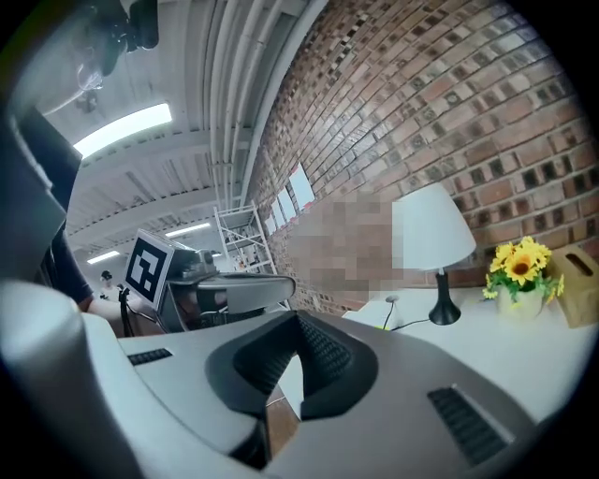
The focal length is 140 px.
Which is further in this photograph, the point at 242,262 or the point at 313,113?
the point at 242,262

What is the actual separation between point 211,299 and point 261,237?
77.33 inches

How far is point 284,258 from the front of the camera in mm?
1642

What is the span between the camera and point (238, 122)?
1157 millimetres

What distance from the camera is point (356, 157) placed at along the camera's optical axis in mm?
559

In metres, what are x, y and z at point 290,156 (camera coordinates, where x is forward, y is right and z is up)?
(0.989, -0.055, 0.621)

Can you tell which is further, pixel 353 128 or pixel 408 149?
pixel 353 128

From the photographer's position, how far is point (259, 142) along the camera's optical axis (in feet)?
4.616

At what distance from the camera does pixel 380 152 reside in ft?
1.502

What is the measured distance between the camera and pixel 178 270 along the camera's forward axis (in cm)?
11.7

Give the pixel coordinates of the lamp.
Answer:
(431, 230)

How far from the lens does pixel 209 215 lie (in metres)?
3.502

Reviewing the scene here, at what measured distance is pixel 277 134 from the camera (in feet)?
3.447

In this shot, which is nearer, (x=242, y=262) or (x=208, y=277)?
(x=208, y=277)

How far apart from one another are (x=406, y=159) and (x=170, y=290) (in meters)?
0.665

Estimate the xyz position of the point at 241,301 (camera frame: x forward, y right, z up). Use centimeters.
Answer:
(12.5, -5.5, -6.2)

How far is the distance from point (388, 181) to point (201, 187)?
3.345 metres

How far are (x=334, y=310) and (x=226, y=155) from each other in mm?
2168
